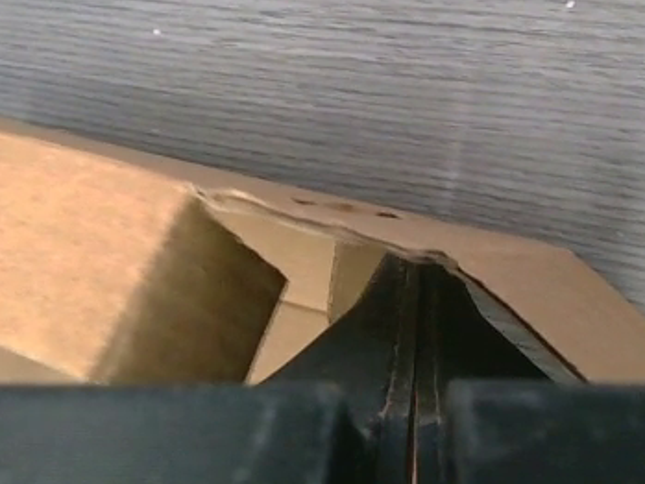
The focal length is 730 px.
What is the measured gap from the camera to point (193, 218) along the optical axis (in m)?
0.091

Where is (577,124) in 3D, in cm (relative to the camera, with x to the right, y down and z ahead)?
(5.3, -2.4, 14.3)

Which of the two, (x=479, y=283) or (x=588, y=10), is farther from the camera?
(x=588, y=10)

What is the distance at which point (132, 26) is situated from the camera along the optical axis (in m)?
0.196

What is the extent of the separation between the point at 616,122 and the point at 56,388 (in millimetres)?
128

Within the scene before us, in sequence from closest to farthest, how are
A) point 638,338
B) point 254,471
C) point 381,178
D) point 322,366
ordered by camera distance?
point 254,471, point 322,366, point 638,338, point 381,178

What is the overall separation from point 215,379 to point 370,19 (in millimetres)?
98

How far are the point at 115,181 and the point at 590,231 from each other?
0.094 m

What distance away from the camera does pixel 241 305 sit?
101 millimetres

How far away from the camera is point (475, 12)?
15.2 centimetres

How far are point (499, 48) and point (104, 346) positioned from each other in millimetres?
104

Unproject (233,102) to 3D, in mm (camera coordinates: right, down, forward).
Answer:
(-21, -35, 182)

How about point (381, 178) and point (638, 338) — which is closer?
point (638, 338)

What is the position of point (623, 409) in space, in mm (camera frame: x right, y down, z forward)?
(14, 8, 33)

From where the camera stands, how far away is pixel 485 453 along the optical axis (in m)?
0.034

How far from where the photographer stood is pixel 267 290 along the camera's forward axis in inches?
4.14

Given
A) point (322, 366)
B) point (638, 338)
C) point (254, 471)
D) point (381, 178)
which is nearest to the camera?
point (254, 471)

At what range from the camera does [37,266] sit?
94 millimetres

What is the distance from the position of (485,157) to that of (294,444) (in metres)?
0.125

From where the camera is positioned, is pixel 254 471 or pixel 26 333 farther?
pixel 26 333

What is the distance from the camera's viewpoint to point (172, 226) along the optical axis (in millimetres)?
90

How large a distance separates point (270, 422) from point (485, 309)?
0.256 ft

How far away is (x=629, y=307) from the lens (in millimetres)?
137
